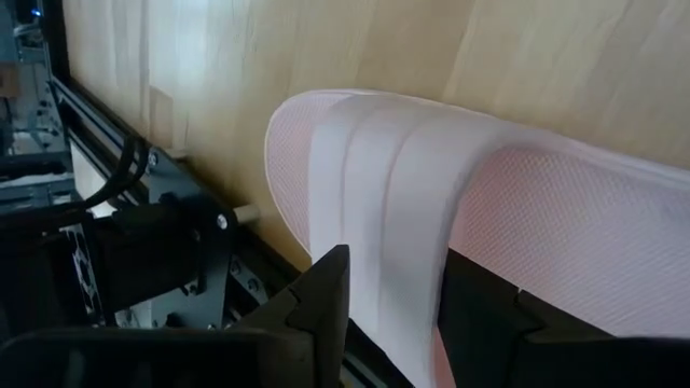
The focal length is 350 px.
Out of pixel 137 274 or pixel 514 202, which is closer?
pixel 514 202

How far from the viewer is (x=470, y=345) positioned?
0.07 metres

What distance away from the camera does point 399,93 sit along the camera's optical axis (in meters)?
0.16

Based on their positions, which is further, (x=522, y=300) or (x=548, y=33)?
(x=548, y=33)

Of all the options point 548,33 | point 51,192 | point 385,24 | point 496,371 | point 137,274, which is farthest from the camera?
point 51,192

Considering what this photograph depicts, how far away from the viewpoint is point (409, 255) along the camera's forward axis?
0.10 meters

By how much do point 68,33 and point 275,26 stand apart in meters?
0.39

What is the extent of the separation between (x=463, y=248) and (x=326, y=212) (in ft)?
0.20

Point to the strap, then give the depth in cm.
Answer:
[387, 281], 11.1 cm

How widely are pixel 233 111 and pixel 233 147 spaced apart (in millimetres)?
25

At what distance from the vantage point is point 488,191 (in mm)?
138

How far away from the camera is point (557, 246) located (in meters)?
0.13

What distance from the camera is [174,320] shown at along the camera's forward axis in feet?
1.02

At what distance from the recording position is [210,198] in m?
0.24

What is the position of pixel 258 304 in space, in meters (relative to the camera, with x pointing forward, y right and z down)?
(0.230, -0.059, 0.070)

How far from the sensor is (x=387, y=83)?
160mm

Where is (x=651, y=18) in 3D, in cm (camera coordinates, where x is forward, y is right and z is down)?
(10.1, 8.8, -5.2)

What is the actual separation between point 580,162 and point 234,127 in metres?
0.20
